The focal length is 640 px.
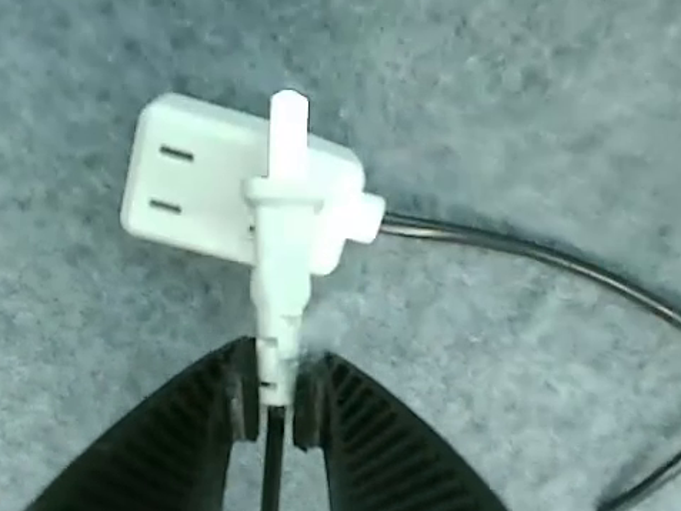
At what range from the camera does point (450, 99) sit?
5.74 inches

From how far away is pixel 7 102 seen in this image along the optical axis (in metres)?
0.14

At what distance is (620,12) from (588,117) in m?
0.02

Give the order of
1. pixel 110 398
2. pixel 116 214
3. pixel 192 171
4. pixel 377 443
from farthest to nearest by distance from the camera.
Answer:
1. pixel 110 398
2. pixel 116 214
3. pixel 192 171
4. pixel 377 443

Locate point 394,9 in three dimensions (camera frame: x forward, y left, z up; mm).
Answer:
(138, -12, 53)

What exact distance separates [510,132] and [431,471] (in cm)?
8.7

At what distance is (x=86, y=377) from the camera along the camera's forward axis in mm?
176

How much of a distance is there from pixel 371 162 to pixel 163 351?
76 mm

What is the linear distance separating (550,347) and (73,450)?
136 mm

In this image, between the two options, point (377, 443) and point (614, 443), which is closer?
point (377, 443)

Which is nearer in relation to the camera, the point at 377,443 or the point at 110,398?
the point at 377,443

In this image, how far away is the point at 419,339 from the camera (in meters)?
0.17

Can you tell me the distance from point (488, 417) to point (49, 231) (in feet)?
0.42

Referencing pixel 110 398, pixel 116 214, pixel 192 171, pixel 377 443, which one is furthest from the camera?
pixel 110 398

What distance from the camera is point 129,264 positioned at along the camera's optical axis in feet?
0.53

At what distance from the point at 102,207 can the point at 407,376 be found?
9.1 centimetres

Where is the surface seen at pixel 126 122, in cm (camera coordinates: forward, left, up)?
(14.7, 4.9, 3.1)

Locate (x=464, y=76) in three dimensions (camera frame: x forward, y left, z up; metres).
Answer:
(0.144, -0.028, 0.040)

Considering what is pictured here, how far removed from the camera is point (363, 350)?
0.567 feet

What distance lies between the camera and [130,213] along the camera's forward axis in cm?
13.8

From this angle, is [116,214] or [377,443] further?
[116,214]

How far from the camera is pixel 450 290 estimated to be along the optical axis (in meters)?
0.17

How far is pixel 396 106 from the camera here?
0.15m
